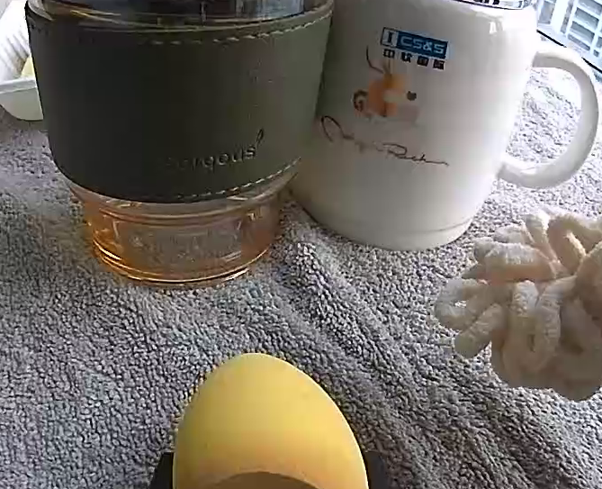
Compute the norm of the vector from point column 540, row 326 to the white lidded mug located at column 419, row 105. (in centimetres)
8.6 cm
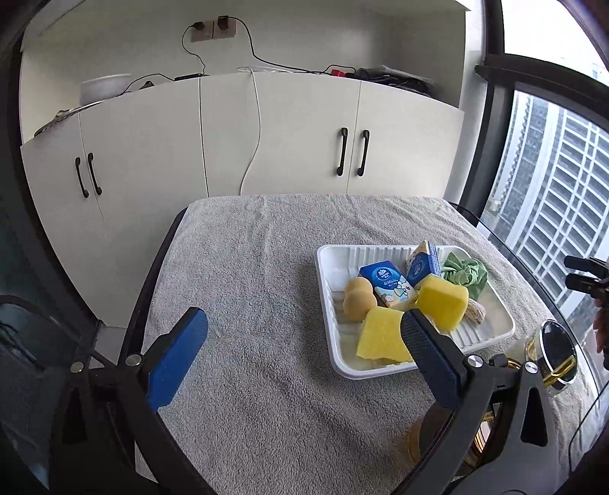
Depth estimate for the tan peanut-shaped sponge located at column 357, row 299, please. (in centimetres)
25.4 cm
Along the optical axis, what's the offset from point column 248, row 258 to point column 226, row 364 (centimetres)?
-13.6 cm
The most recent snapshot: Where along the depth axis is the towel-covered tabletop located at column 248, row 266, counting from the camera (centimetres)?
33.4 cm
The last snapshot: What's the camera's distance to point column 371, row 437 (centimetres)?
15.4 cm
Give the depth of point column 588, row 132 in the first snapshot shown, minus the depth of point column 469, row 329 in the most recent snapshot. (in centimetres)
-5.1 cm
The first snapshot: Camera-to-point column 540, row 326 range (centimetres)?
11.2 cm
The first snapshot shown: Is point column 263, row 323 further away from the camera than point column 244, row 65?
yes
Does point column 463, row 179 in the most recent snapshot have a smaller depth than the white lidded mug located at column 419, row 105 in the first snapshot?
no
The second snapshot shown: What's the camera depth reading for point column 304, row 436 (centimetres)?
15.8 cm
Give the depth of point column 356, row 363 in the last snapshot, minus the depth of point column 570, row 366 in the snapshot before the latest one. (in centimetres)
10.8 cm
